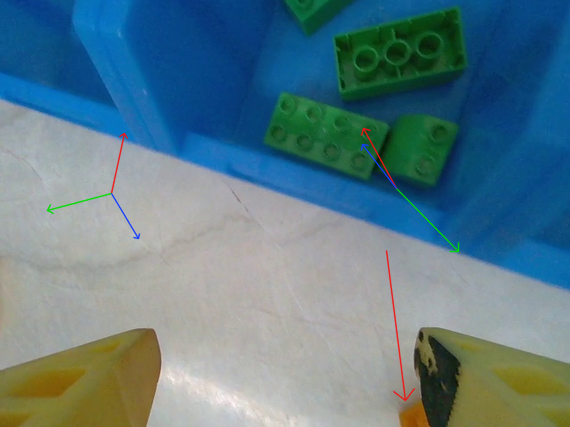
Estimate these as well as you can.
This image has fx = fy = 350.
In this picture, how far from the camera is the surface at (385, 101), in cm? 20.3 centimetres
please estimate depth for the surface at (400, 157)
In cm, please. 18.0 centimetres
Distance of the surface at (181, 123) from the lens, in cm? 16.6 centimetres
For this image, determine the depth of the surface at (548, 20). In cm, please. 11.4 centimetres
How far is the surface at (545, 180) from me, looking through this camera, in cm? 10.0 centimetres
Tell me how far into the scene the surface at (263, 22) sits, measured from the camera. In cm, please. 20.6 centimetres
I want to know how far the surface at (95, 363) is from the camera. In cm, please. 7.1 centimetres
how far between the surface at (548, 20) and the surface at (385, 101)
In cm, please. 9.3 centimetres
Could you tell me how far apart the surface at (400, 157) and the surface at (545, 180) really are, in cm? 8.4 centimetres
